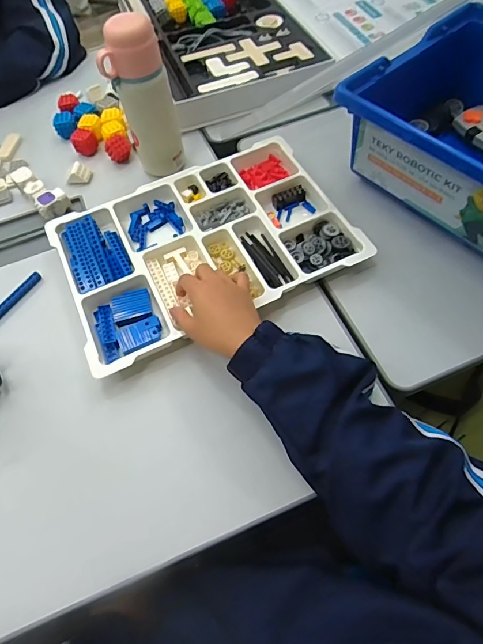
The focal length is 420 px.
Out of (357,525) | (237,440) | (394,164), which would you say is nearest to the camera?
(357,525)

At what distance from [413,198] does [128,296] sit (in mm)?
397

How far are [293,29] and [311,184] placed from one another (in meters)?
0.391

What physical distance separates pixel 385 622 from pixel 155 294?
40.1 cm

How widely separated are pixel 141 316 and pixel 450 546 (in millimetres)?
391

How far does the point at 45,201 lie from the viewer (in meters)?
0.614

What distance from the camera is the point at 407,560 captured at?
1.118ft

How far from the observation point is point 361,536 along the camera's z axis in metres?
0.365

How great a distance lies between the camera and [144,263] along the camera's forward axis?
0.550 metres

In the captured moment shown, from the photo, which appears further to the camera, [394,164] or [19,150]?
[19,150]

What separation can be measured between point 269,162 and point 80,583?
1.975ft

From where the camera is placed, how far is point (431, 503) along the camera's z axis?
35.7cm

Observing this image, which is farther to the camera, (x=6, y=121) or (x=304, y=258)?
(x=6, y=121)

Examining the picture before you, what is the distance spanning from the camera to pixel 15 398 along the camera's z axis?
1.615 feet

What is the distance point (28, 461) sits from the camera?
47.7cm

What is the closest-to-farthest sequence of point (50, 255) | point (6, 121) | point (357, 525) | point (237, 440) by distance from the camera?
point (357, 525) → point (237, 440) → point (50, 255) → point (6, 121)

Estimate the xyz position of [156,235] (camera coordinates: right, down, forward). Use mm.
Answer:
(-123, -125, 603)

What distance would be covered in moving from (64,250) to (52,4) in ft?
1.921

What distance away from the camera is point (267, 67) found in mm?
719

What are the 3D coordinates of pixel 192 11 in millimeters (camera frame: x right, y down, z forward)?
(-101, -644, 863)

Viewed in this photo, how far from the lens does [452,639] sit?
26.1 cm

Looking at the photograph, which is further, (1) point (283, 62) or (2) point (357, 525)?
(1) point (283, 62)

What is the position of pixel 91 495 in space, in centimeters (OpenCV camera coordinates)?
(-17.3, 20.0, 47.9)
